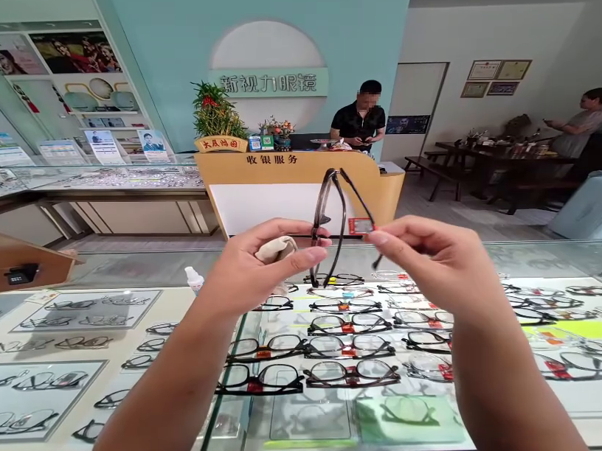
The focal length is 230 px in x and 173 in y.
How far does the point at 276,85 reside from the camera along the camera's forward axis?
231.7 centimetres

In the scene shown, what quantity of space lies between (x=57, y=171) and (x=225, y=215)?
6.745 feet

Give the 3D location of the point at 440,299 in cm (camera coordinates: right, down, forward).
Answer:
(11.1, 7.8, 18.0)

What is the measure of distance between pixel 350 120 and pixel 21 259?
2228 millimetres

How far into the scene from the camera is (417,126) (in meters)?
3.993

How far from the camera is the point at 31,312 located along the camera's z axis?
0.785 m

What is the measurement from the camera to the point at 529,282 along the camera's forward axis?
0.772 m

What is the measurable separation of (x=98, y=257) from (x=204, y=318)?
3.725 feet

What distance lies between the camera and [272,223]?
21.9cm

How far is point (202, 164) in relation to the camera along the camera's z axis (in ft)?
5.355

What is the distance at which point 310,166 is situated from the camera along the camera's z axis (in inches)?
61.38

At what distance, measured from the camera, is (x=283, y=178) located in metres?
1.632

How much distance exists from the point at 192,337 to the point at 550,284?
3.648 feet

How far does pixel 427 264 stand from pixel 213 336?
0.661 ft

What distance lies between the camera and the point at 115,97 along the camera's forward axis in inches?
94.37

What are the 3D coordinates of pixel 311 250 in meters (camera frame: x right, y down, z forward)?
(0.009, 0.029, 0.201)

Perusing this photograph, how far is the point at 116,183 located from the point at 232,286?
2.387 meters

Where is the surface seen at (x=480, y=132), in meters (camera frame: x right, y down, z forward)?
(2.449, -1.679, 3.120)
